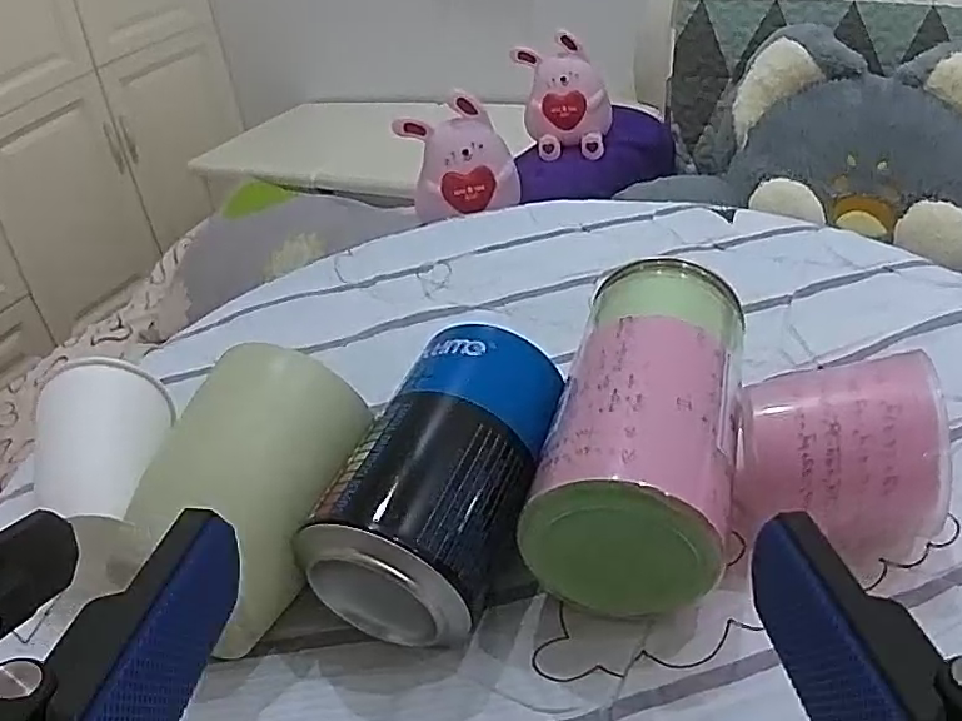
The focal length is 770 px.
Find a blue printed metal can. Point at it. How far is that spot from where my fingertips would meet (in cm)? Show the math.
Where the fingertips would meet: at (501, 530), depth: about 12.9 cm
Blue printed metal can: at (407, 537), depth: about 22.4 cm
Forward = object depth - fingertip depth = 22.4 - 12.9 = 9.5 cm
Right of the fingertips: about -2.7 cm
Down from the fingertips: about 2.9 cm
Straight-line distance = sqrt(forward^2 + right^2 + down^2) = sqrt(9.5^2 + (-2.7)^2 + 2.9^2) = 10.3 cm
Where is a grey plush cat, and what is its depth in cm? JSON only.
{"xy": [921, 159], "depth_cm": 74.9}
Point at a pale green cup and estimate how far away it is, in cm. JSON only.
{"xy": [260, 442], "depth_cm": 26.1}
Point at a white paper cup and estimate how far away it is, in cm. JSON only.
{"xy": [101, 413], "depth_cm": 29.9}
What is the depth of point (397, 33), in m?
1.599
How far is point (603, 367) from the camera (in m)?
0.263
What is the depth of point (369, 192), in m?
1.313
